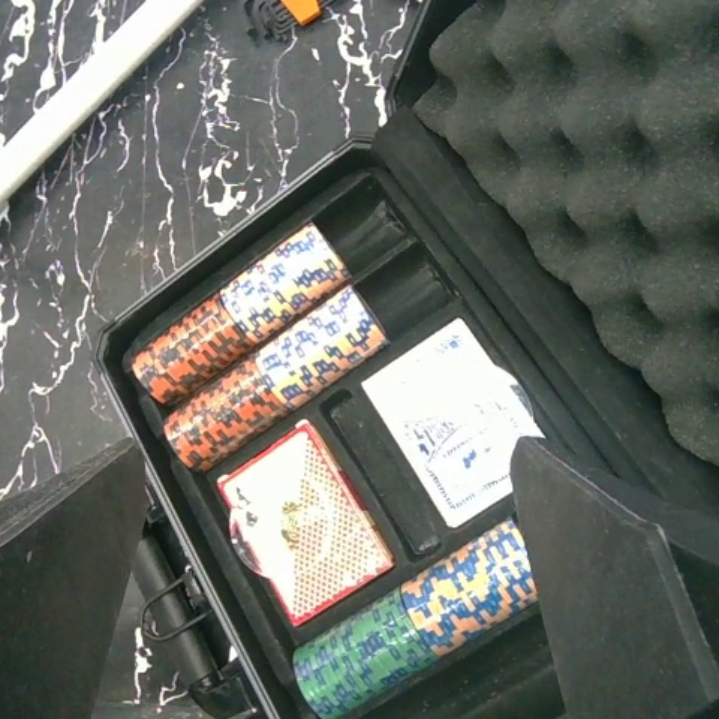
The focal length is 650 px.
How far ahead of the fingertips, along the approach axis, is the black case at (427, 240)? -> 19.2cm
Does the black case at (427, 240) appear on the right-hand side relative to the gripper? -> yes
